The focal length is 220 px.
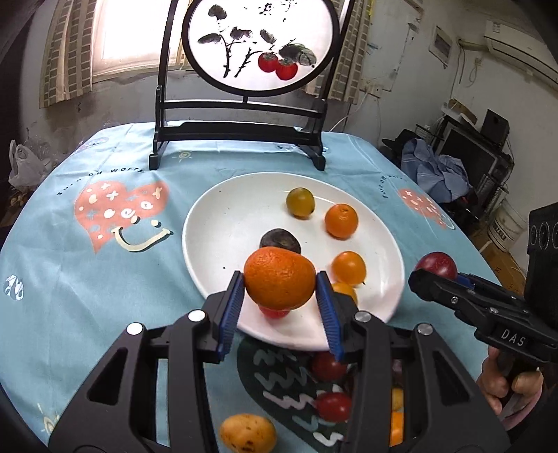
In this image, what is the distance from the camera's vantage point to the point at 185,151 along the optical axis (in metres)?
0.390

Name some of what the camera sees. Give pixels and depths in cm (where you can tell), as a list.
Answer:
- black framed round screen (243, 132): 42.0 cm
- yellow-green fruit (300, 202): 27.9 cm
- yellow fruit (248, 433)
- dark passion fruit (280, 241): 22.1 cm
- plum (436, 265): 12.5 cm
- white plate (223, 223): 25.3 cm

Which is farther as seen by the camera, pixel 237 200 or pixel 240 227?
pixel 237 200

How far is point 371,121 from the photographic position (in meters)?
1.140

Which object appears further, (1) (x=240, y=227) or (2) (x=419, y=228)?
(2) (x=419, y=228)

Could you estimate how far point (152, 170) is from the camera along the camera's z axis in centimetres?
31.7

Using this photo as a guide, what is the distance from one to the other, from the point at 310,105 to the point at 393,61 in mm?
649

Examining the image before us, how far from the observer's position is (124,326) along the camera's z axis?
136 millimetres

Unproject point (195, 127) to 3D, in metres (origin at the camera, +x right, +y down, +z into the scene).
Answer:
(-0.169, -0.190, 0.382)

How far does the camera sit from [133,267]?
7.19 inches

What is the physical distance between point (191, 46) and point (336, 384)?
546 millimetres

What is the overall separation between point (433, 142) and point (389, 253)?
1.496 meters

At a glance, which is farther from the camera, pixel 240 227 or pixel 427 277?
pixel 240 227

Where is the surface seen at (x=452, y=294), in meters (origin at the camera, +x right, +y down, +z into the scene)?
(0.112, 0.048, 0.099)

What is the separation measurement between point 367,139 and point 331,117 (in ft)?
1.077

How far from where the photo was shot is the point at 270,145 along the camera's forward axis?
1.634 ft

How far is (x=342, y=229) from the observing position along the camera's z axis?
26.4cm

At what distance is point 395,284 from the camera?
0.206 m
